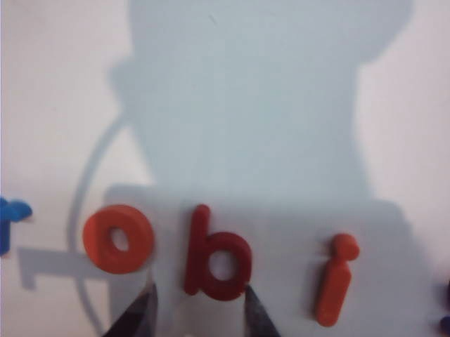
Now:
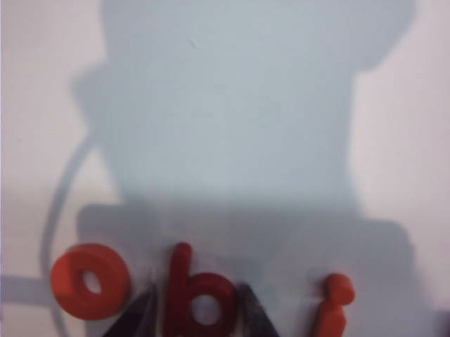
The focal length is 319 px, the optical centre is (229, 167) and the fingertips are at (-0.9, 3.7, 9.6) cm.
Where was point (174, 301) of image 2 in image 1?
[194, 257]
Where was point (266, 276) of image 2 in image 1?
[277, 235]
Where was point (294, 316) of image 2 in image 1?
[304, 272]
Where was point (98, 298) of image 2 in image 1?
[126, 253]
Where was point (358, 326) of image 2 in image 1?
[362, 280]
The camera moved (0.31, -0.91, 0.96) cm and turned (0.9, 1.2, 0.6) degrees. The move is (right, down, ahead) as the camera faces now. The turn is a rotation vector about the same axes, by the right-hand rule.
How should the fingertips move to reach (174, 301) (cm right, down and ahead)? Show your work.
Same point in image 1: (194, 257)
Lens distortion: small
Without the rotation = (194, 257) rotated by (-0.9, -1.2, -0.6) degrees = (188, 263)
Parallax in y = 263 - 301 = -38 px
Pixels from centre = 263 - 167 = 96 px
Depth = (focal length · move down - pixels from centre · move ahead) / parallax = (319 · (-0.91) - 96 · 0.96) / (-38) = (-290.29 - 92.16) / (-38) = -382.45 / (-38) = 10.1 cm
Right of the camera = (x - centre x) · depth / focal length = (174 - 229) · 10.1 / 319 = -1.7 cm
Down from the camera = (y - centre y) · depth / focal length = (301 - 167) · 10.1 / 319 = 4.2 cm
From the fingertips = (right, down, depth) - fingertips = (-1.7, 4.2, 10.1) - (-0.9, 3.7, 9.6) = (-0.8, 0.5, 0.5) cm
Would closing now pinch that exact spot? yes
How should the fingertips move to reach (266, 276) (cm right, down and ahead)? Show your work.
Same point in image 1: (277, 235)
Lens distortion: small
Without the rotation = (277, 235) rotated by (-0.9, -1.2, -0.6) degrees = (271, 240)
Parallax in y = 240 - 276 = -36 px
Pixels from centre = 240 - 167 = 73 px
Depth = (focal length · move down - pixels from centre · move ahead) / parallax = (319 · (-0.91) - 73 · 0.96) / (-36) = (-290.29 - 70.08) / (-36) = -360.37 / (-36) = 10.0 cm
Right of the camera = (x - centre x) · depth / focal length = (266 - 229) · 10.0 / 319 = 1.2 cm
Down from the camera = (y - centre y) · depth / focal length = (276 - 167) · 10.0 / 319 = 3.4 cm
From the fingertips = (right, down, depth) - fingertips = (1.2, 3.4, 10.0) - (-0.9, 3.7, 9.6) = (2.1, -0.3, 0.4) cm
Would closing now pinch that exact spot? maybe
